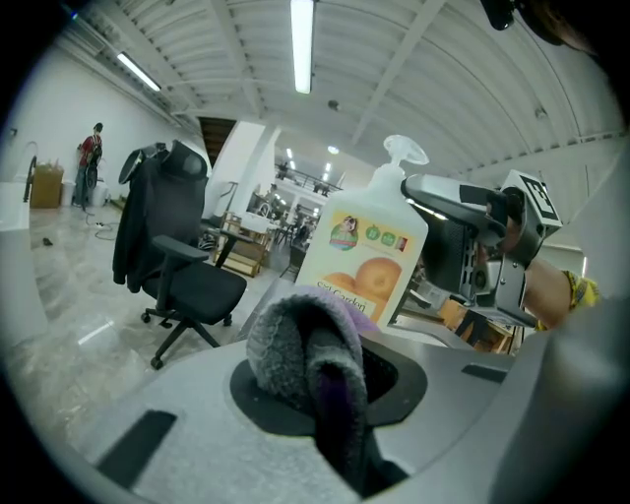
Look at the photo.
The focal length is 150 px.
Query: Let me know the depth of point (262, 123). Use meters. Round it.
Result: 2.33 m.
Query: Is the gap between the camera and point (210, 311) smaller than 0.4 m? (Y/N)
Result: N.
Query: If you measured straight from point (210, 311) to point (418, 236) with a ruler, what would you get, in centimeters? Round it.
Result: 79 cm.
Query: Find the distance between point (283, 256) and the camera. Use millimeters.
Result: 2919 mm.
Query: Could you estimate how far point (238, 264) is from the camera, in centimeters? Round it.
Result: 202 cm.
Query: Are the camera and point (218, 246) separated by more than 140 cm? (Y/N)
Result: Y.
